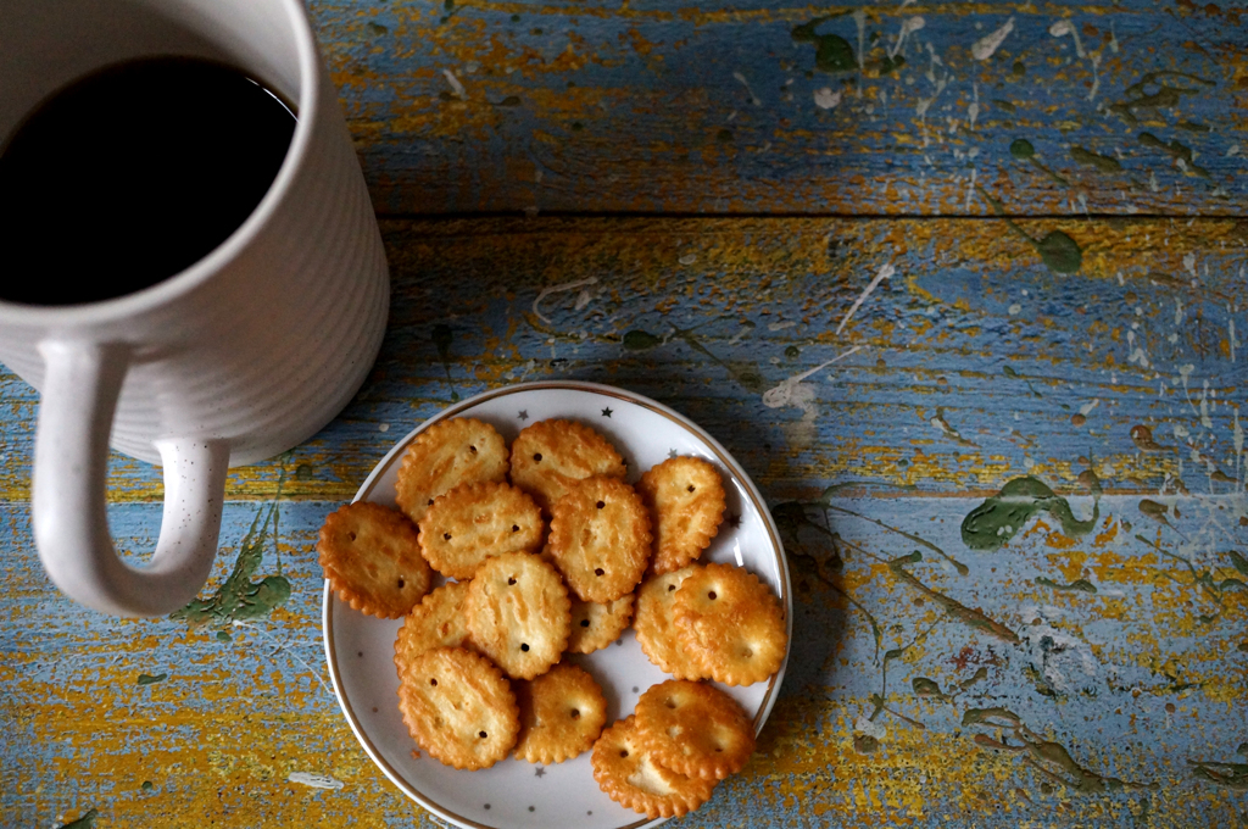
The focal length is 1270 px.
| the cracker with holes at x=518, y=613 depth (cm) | 40 |
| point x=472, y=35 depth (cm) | 46 |
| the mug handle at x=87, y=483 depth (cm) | 29 |
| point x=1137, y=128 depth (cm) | 46 |
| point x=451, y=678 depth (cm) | 40 |
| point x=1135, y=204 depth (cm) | 46 |
